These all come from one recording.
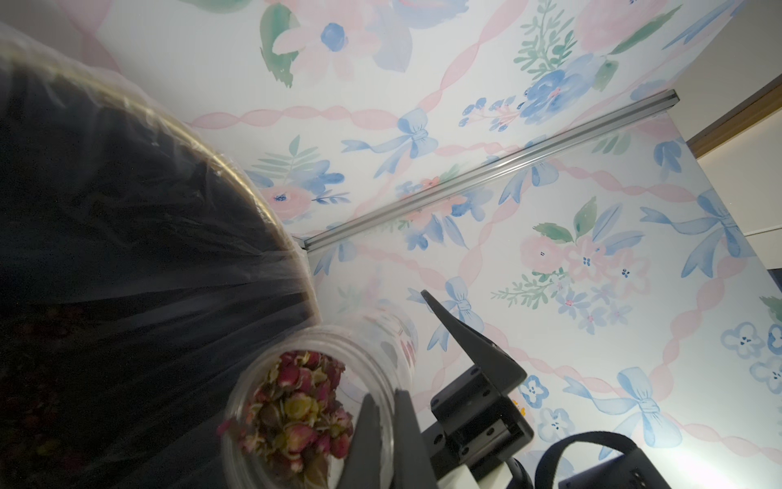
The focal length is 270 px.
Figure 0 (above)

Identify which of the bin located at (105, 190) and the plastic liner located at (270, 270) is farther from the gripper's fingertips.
The bin
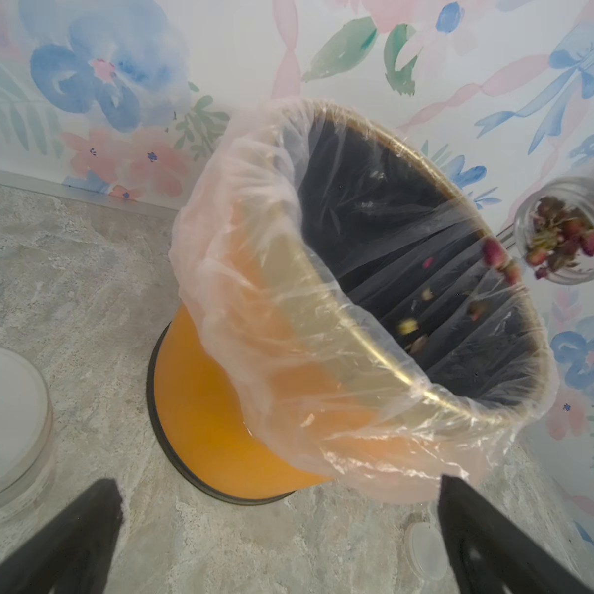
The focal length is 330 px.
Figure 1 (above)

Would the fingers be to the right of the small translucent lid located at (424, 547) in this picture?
No
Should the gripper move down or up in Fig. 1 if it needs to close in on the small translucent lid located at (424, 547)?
Down
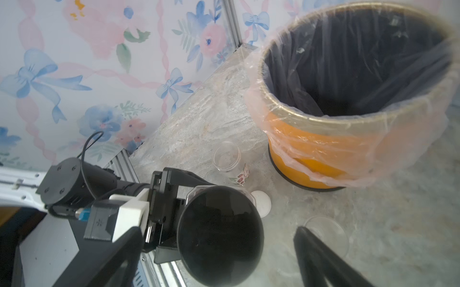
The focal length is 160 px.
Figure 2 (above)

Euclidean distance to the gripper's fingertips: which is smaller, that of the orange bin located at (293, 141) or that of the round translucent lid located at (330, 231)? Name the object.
The orange bin
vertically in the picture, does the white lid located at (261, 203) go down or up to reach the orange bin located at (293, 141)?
Up
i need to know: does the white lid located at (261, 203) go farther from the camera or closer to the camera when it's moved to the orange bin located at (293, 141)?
Closer
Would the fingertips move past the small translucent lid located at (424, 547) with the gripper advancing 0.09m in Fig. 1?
No
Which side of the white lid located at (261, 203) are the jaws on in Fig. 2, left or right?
Left
